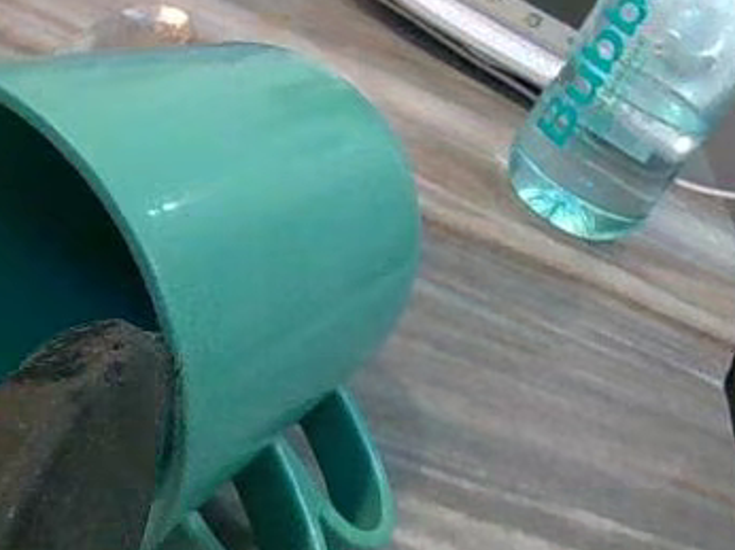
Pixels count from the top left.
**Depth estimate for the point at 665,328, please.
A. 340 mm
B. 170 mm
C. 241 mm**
A. 340 mm

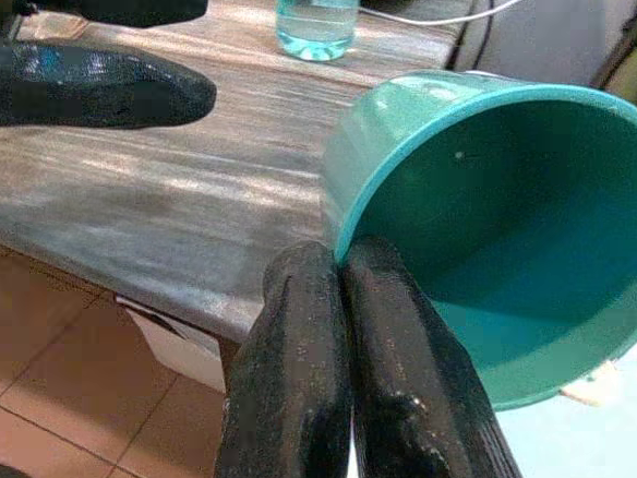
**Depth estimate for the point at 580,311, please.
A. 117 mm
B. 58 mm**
A. 117 mm

